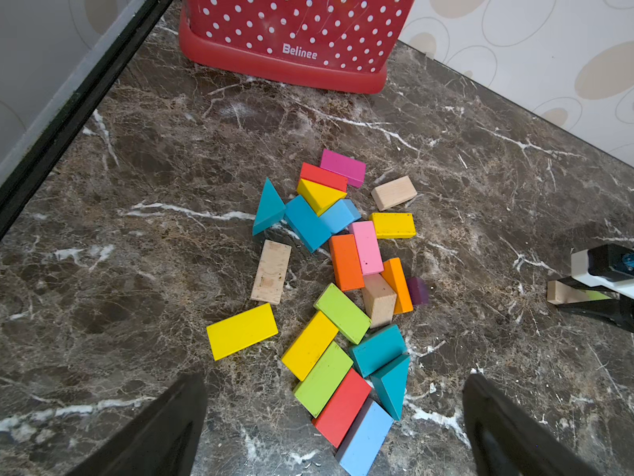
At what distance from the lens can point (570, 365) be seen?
0.357 metres

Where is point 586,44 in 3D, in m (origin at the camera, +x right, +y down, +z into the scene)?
(0.475, -0.320, 0.441)

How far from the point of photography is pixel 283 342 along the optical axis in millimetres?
276

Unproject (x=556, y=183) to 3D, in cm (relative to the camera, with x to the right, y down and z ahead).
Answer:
(44.9, -9.6, 47.2)

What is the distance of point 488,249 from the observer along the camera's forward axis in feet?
1.255

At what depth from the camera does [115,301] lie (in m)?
0.253

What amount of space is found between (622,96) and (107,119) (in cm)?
86.3

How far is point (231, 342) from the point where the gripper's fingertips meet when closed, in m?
0.182

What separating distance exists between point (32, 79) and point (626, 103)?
95.6 cm

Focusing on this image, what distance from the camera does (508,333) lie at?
34.7 cm

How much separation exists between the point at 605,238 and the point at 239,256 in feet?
2.098

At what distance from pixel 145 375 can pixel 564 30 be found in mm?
755

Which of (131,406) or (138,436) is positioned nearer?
(138,436)

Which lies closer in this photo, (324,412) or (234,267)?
(324,412)

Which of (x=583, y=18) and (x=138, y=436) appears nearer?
(x=138, y=436)

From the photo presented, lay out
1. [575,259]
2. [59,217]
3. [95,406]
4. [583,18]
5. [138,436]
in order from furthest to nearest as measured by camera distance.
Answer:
[583,18], [575,259], [59,217], [95,406], [138,436]

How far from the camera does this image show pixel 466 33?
47.7 centimetres

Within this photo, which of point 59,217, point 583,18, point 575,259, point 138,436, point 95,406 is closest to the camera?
point 138,436

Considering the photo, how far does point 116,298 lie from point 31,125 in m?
0.233

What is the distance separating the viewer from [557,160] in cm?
49.5

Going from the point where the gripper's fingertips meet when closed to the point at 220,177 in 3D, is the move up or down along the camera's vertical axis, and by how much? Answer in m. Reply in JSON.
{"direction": "up", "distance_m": 0.116}

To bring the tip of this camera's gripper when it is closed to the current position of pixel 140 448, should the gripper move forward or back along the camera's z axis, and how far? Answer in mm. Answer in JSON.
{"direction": "back", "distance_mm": 28}

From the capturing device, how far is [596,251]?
0.283 metres

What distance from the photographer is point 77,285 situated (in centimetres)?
25.0

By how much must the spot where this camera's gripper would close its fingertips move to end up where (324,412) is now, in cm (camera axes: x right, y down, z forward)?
(0.3, 10.6, 15.9)

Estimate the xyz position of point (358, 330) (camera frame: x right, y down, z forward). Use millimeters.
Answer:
(45, 93, 284)

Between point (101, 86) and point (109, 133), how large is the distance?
0.264 feet
